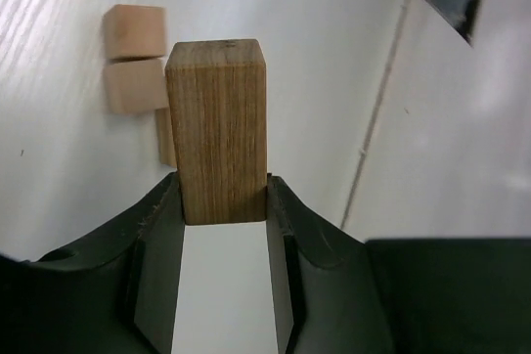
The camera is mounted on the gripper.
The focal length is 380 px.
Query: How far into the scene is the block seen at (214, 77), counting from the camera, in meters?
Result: Around 0.113 m.
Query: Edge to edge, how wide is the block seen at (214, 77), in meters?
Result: Maybe 0.029 m.
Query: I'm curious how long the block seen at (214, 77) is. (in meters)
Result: around 0.064 m
